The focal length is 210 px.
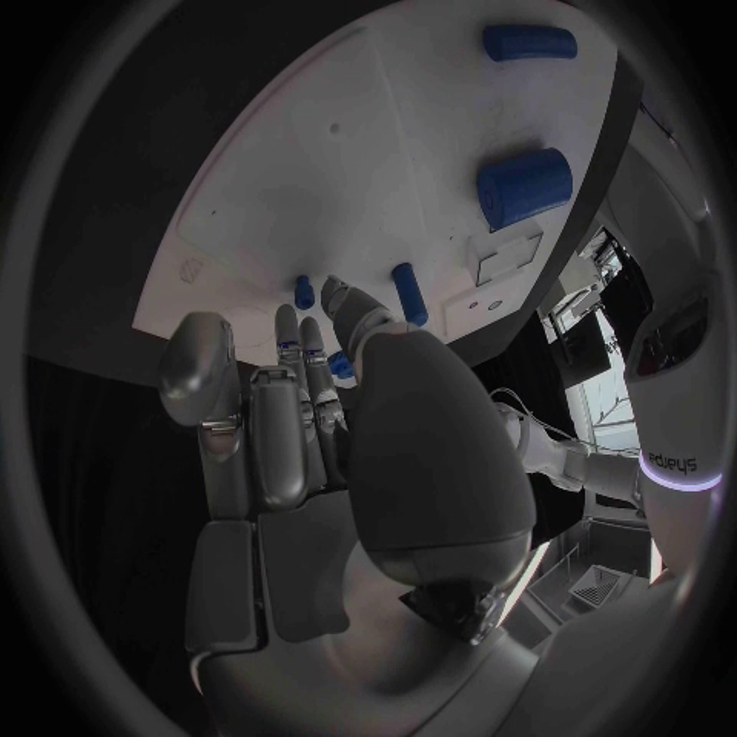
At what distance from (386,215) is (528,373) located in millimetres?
1619

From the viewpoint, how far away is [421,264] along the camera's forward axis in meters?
0.145

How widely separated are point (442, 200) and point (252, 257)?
0.390 feet

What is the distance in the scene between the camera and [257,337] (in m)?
0.175

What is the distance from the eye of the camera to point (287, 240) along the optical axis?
0.096 meters

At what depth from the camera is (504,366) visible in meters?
1.287

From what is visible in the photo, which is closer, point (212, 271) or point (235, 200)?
point (235, 200)

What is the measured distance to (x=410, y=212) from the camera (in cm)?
10.3

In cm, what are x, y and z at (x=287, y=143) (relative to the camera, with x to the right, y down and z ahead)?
(-2.9, -6.9, 5.8)

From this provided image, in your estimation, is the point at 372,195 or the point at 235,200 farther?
the point at 372,195

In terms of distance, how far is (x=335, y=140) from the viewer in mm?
63

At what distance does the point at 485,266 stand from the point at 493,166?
0.075m

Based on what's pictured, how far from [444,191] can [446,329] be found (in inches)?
7.98

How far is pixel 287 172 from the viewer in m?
0.068

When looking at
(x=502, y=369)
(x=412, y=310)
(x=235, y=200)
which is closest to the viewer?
(x=235, y=200)

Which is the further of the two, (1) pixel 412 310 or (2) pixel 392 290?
(2) pixel 392 290

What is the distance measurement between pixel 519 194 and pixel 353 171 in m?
0.093

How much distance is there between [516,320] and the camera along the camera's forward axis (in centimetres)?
38.9

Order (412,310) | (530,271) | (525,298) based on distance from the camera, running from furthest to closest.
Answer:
(525,298)
(530,271)
(412,310)

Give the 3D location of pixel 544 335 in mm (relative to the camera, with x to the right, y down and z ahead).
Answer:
(1333, -191, 1179)

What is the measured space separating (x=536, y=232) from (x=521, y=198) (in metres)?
0.072

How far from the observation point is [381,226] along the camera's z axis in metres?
0.107

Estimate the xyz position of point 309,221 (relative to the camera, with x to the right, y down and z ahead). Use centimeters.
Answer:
(-2.7, -5.9, 9.2)
